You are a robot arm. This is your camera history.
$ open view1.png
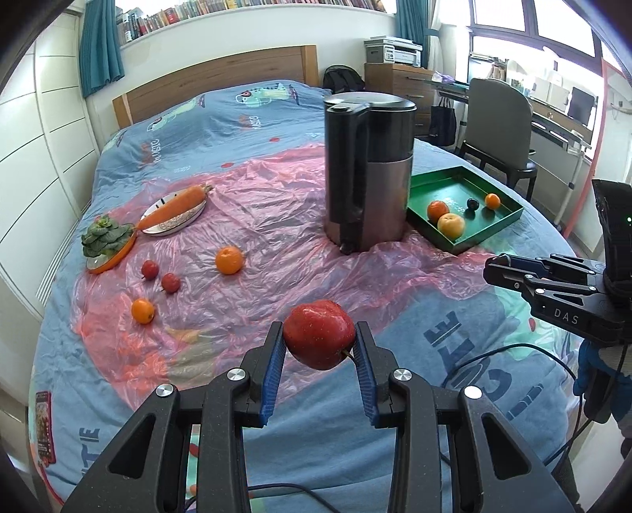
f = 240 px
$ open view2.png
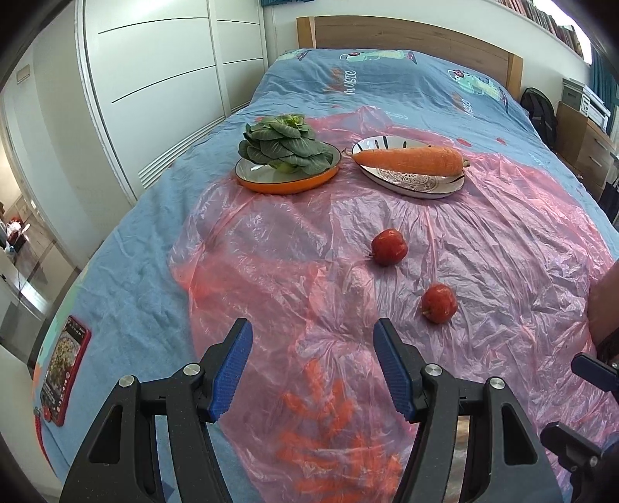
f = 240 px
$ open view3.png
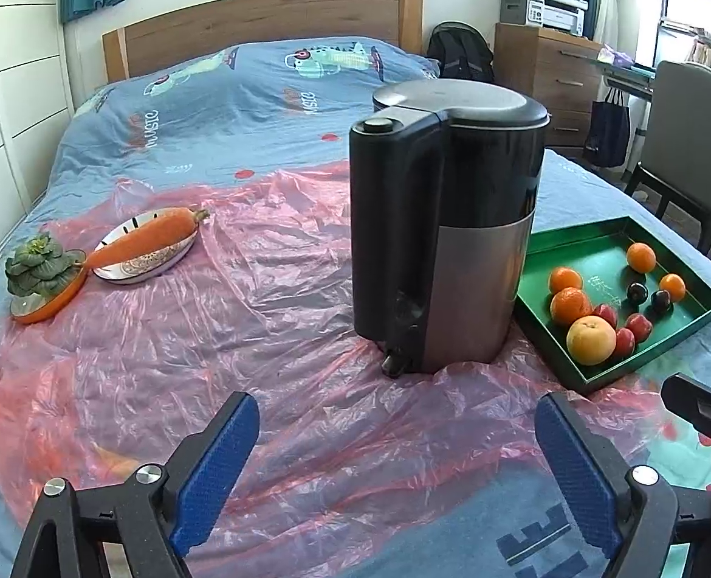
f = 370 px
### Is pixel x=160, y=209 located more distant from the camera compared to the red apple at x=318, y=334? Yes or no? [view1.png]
Yes

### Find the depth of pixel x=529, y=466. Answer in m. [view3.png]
Around 0.241 m

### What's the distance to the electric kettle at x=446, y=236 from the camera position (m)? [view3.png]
Around 0.249 m

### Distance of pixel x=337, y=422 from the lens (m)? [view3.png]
Around 0.292 m

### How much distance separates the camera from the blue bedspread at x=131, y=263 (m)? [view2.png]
Around 0.262 m

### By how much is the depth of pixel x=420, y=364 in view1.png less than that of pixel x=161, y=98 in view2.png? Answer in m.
0.368 m

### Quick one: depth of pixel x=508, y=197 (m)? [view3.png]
Around 0.230 m

